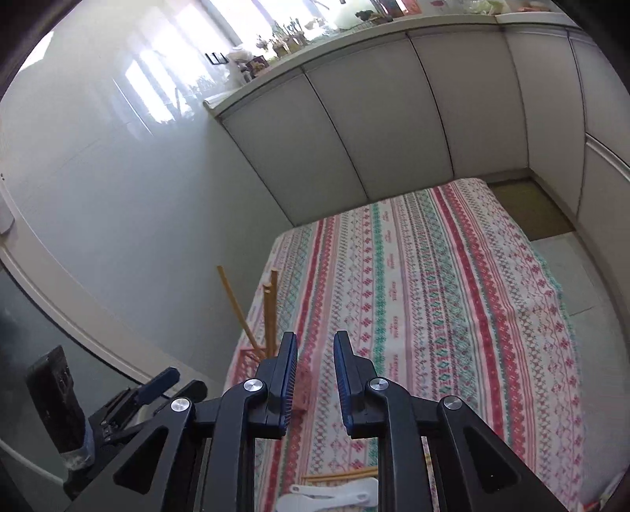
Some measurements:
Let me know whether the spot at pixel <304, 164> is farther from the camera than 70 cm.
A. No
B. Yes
B.
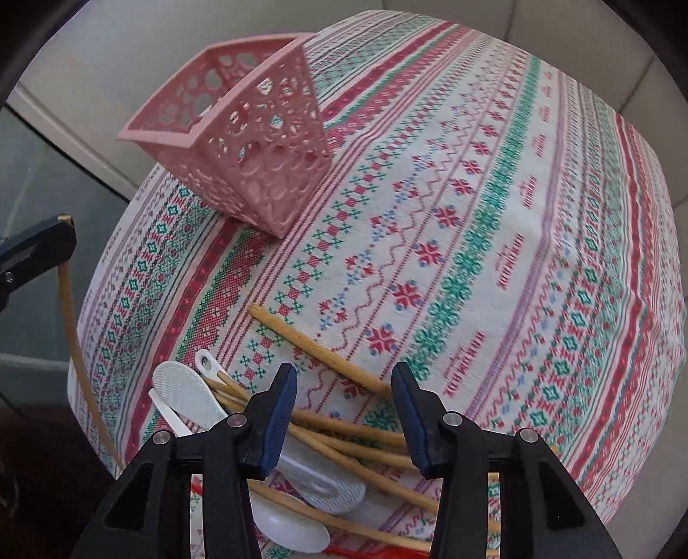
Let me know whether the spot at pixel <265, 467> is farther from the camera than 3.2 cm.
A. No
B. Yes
B.
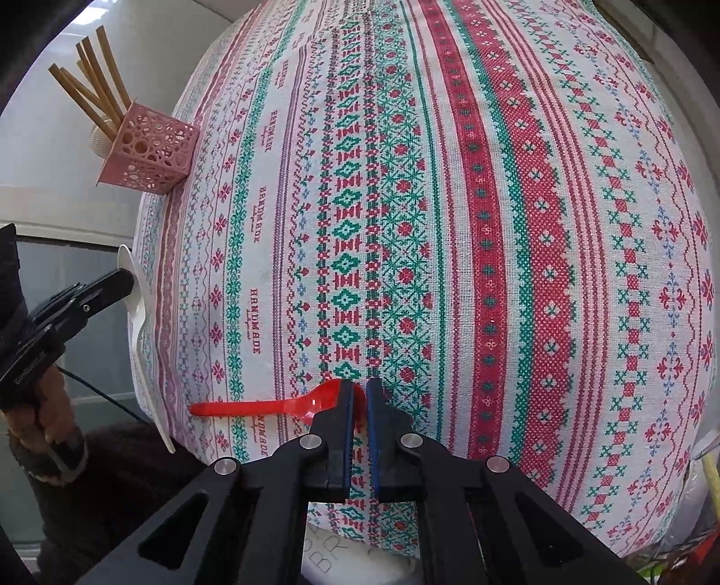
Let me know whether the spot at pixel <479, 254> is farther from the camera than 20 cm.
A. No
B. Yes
A.
